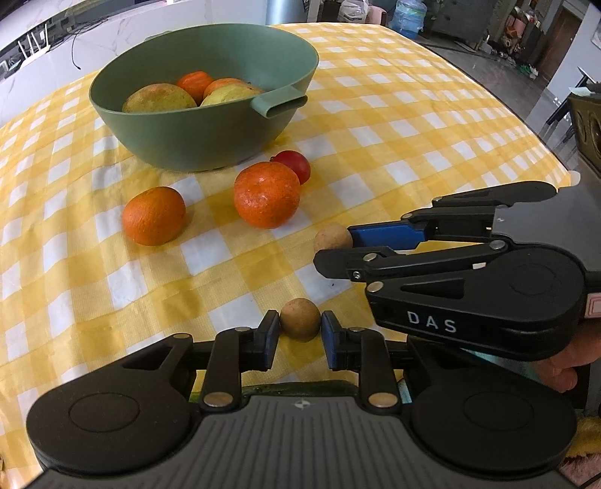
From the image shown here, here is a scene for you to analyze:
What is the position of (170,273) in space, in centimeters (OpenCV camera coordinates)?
(-8.7, 1.5, 17.2)

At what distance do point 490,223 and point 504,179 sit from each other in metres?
0.23

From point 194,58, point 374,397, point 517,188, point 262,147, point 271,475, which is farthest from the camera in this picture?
point 194,58

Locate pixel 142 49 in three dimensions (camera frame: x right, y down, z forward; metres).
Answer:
(-0.163, -0.207, 0.197)

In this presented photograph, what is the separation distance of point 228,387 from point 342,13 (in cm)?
231.3

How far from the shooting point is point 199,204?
0.20m

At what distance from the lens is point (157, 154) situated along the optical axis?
0.17 metres

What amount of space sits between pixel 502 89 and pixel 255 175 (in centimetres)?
282.1

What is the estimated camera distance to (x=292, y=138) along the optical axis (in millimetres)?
249

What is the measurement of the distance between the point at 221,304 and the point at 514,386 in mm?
159

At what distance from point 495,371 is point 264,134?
0.646 ft

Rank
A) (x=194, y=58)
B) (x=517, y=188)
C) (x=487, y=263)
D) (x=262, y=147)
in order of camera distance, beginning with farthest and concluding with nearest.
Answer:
1. (x=194, y=58)
2. (x=262, y=147)
3. (x=517, y=188)
4. (x=487, y=263)

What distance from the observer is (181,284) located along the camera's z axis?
6.68 inches

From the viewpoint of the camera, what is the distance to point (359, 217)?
214 millimetres

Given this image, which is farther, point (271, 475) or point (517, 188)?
point (517, 188)

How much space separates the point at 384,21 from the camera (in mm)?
1574

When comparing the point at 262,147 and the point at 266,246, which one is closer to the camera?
the point at 266,246

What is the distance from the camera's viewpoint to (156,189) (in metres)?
0.17

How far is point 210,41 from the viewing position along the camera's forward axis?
0.23 metres

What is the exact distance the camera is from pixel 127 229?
0.16 metres

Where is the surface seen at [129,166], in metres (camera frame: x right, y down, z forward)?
(-0.156, -0.077, 0.211)

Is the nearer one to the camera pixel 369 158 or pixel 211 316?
pixel 211 316

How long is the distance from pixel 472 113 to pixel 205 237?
1.436ft
